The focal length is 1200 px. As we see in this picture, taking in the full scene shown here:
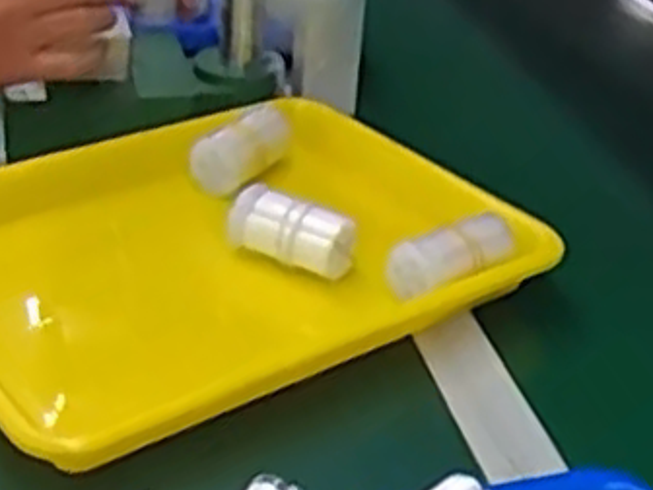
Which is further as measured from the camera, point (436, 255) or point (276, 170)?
point (276, 170)

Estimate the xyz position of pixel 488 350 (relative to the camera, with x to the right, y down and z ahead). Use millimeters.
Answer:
(89, 58, 667)

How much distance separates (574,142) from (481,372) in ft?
5.336

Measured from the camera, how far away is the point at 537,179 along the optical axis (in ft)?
6.661

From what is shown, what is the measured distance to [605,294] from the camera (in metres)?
2.080

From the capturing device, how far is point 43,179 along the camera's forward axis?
2.388 ft

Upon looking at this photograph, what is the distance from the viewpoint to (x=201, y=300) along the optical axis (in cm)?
84.5

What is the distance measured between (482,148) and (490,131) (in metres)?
0.080

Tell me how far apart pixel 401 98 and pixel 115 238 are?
1133mm

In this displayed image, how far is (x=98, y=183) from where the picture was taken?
0.750 metres

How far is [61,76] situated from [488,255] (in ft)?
1.018

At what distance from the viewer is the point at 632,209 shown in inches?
84.88

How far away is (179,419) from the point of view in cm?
54.0

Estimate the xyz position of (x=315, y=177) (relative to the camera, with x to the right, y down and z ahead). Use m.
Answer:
(-0.008, -0.046, 0.819)

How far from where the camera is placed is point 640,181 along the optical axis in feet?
7.270

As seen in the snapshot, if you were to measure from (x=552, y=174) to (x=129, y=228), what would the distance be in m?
1.426

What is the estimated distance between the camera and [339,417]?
0.625 m

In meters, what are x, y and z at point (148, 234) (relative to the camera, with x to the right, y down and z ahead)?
(-0.118, -0.007, 0.792)

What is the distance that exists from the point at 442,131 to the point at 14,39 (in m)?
1.248

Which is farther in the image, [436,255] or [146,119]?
[146,119]
